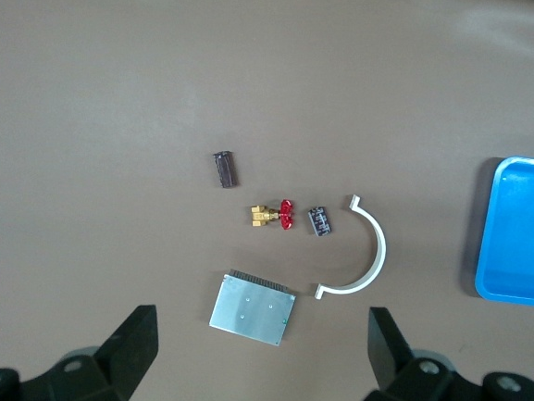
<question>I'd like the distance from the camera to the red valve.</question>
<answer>Approximately 616 mm.</answer>
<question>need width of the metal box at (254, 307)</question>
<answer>About 130 mm across.</answer>
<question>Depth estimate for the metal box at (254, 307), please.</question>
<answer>I'd estimate 628 mm.</answer>
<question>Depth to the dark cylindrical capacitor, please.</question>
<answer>Maybe 620 mm.</answer>
